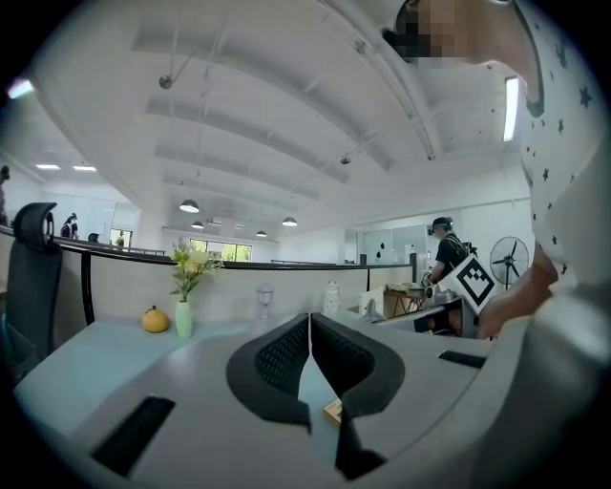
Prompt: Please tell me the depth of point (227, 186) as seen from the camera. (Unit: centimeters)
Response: 448.9 centimeters.

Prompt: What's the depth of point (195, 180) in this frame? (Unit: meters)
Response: 3.826 meters.

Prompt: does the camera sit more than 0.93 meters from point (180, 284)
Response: Nope.

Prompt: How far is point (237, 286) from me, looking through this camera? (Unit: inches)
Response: 23.5 inches.

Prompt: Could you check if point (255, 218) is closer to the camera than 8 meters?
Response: Yep.

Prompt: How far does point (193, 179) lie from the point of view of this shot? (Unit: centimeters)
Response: 374.9 centimeters.

